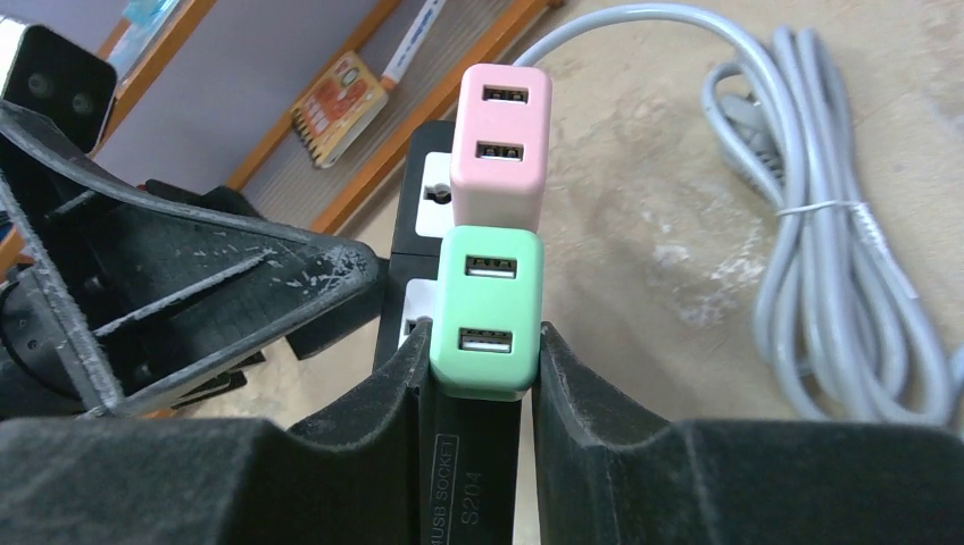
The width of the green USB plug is 0.025 meters.
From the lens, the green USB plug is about 0.116 meters away.
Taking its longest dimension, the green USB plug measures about 0.042 meters.
